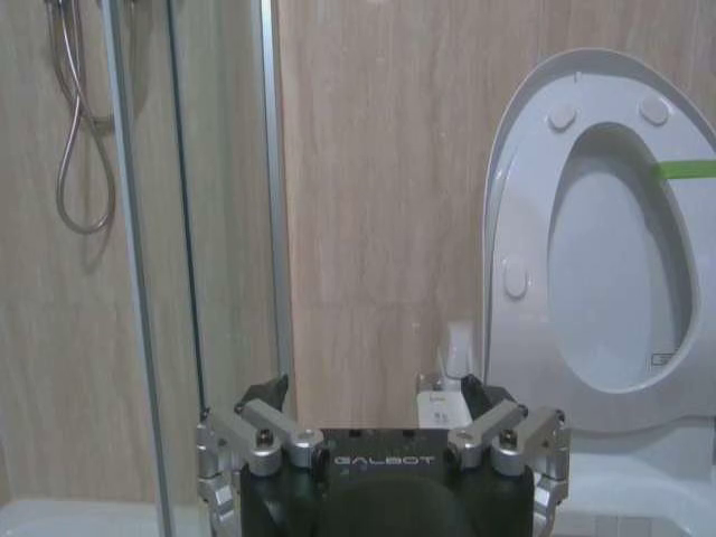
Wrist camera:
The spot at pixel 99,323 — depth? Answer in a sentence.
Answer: Its depth is about 96.9 cm.
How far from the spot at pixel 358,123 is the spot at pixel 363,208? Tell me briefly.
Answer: Best guess: 15.0 cm.
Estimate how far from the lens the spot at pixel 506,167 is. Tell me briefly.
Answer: Approximately 58.0 cm.
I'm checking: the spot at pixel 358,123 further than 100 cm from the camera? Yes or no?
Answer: No.
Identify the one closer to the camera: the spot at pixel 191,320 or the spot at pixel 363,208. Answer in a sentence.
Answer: The spot at pixel 191,320 is the nearer one.
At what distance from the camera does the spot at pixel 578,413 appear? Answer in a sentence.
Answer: That's 50.2 cm.
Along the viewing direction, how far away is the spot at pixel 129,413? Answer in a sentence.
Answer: The depth is 99.5 cm.
